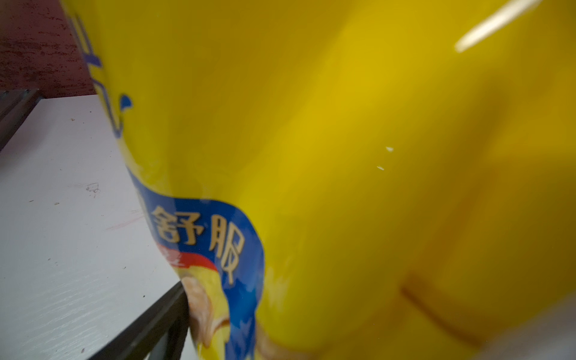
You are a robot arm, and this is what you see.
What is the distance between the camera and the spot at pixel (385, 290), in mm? 94 millimetres
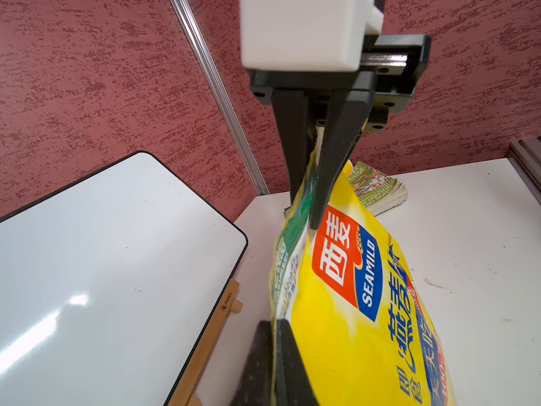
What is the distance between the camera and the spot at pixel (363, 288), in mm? 168 millimetres
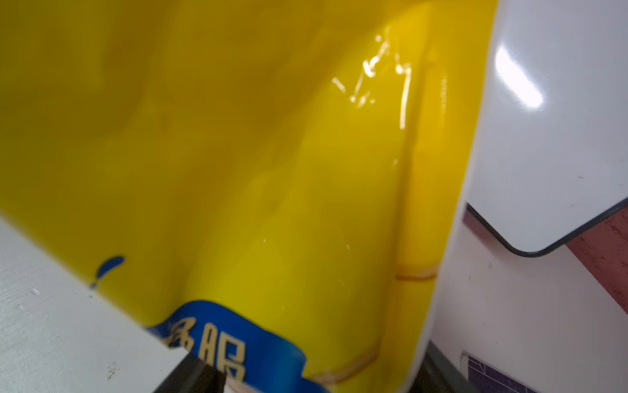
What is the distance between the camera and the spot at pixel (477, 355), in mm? 270 millimetres
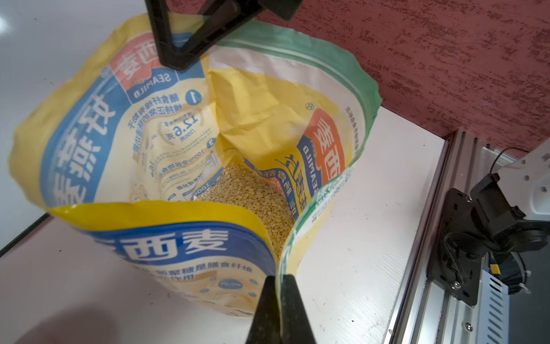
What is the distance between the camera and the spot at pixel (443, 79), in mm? 505 millimetres
